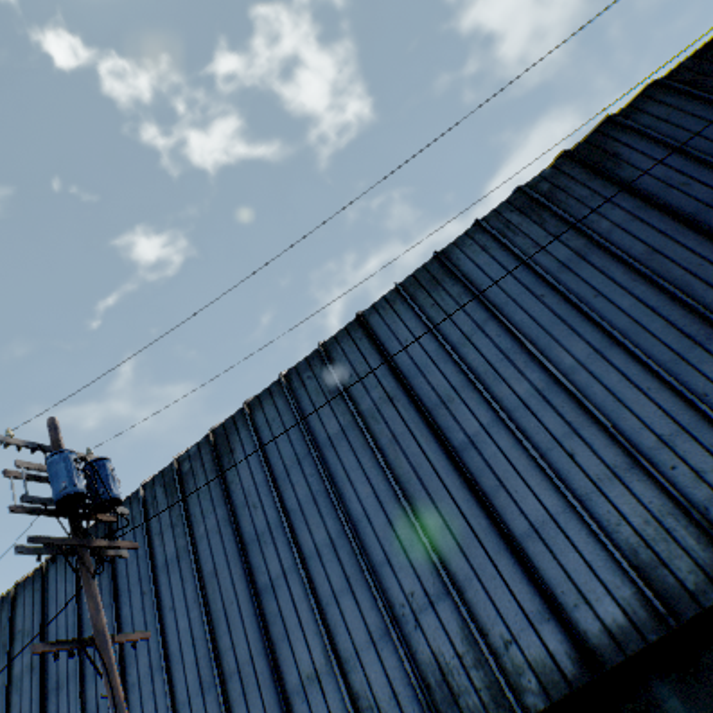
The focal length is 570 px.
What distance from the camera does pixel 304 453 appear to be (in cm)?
1556

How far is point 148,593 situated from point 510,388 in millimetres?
11007

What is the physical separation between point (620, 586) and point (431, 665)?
372cm

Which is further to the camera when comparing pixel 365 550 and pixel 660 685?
pixel 365 550

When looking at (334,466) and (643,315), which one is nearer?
(643,315)

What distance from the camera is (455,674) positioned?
11.7 meters

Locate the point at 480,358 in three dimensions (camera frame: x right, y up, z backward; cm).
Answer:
(286, 4, -1435)

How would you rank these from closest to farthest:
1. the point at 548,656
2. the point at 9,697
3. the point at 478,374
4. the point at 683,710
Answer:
the point at 683,710 → the point at 548,656 → the point at 478,374 → the point at 9,697

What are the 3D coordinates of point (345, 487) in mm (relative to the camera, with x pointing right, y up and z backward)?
(-360, -3092, -14518)

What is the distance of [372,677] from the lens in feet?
40.5

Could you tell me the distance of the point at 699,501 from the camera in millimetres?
11110

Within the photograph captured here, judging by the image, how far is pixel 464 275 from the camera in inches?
618

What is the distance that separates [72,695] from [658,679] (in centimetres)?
1383

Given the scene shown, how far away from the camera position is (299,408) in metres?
16.3

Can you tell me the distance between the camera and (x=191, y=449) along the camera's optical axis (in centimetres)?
1768

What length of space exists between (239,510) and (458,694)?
22.2ft

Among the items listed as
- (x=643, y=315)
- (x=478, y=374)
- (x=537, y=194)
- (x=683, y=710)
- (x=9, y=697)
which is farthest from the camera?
(x=9, y=697)

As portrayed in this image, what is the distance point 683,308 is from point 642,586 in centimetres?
549

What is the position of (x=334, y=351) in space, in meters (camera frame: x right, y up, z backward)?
(-0.70, 0.22, -16.68)

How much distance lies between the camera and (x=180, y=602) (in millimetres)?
15315

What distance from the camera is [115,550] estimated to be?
10.2 metres

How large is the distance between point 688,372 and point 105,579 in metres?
15.8

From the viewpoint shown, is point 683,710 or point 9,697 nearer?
point 683,710
